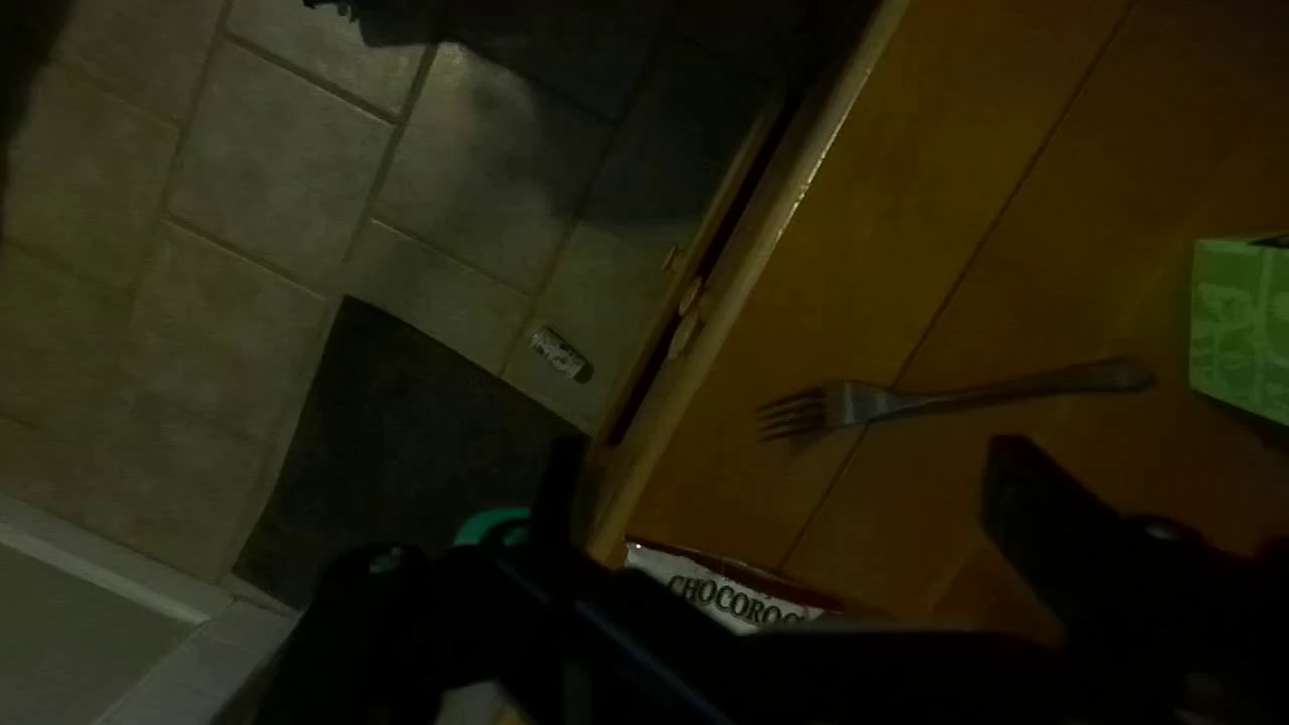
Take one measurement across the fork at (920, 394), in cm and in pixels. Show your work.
True size ≈ 18.4 cm
Edge pixels: (755, 417), (1139, 365)
Apparent size = √((1139 - 755)² + (417 - 365)²) = 388 px
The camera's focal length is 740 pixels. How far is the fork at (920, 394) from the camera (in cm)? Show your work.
Distance from the camera = focal length · true size / apparent size = 740 · 18.4 / 388 = 35.1 cm
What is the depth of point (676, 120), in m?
1.078
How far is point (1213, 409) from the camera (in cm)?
36.2
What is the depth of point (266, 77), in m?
1.090
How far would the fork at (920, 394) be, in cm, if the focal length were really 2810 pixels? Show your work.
Distance from the camera = focal length · true size / apparent size = 2810 · 18.4 / 388 = 133.3 cm
